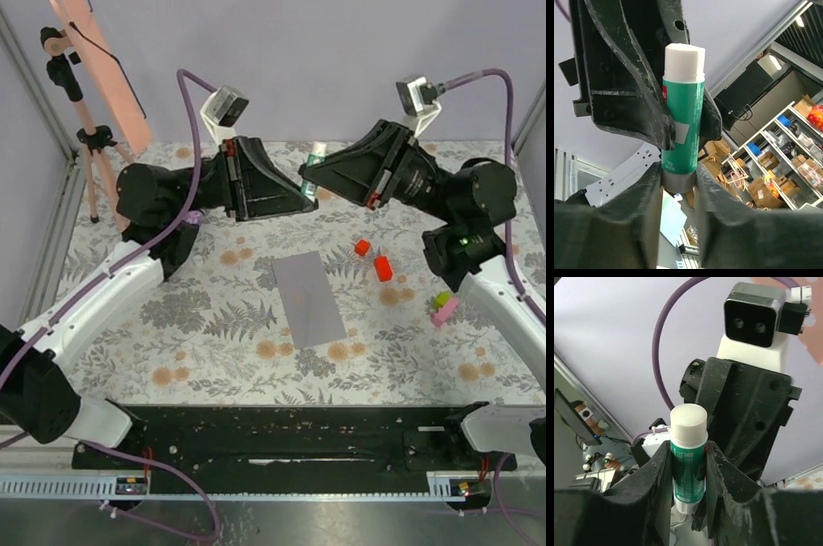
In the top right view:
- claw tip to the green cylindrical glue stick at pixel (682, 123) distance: 4 cm.
